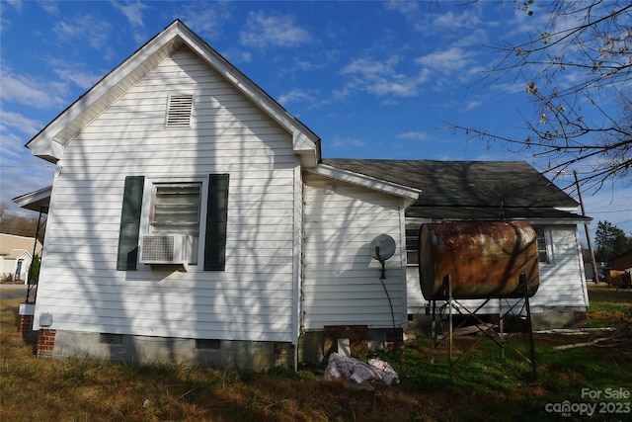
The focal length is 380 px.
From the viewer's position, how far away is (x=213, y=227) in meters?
7.57

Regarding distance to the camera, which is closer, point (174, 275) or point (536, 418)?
point (536, 418)

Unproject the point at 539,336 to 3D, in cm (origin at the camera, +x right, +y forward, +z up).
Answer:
(601, 1030, -337)

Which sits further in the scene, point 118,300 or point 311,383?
point 118,300

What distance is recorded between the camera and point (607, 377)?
681 cm

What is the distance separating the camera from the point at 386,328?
28.3 ft

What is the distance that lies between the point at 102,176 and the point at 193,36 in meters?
3.54

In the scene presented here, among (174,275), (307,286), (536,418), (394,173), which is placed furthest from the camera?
(394,173)

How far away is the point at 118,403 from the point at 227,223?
3512 mm

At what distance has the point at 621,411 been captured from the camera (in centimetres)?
513

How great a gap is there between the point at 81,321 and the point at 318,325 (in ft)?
16.0

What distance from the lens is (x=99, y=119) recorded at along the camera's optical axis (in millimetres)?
8438

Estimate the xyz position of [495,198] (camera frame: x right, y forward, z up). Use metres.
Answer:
(6.33, 13.53, 0.45)

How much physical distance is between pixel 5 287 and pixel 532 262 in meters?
43.2

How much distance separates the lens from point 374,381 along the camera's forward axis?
6.66m

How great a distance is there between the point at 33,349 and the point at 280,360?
549cm

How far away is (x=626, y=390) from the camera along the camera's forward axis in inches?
236

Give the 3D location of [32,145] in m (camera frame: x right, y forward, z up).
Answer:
(-5.92, 7.98, 1.36)

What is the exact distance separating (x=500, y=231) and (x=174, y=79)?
7579 millimetres

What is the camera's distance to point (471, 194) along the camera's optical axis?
545 inches

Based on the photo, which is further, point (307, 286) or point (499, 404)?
point (307, 286)

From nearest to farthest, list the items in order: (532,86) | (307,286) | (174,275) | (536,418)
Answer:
(532,86) → (536,418) → (174,275) → (307,286)

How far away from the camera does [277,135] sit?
7.98m
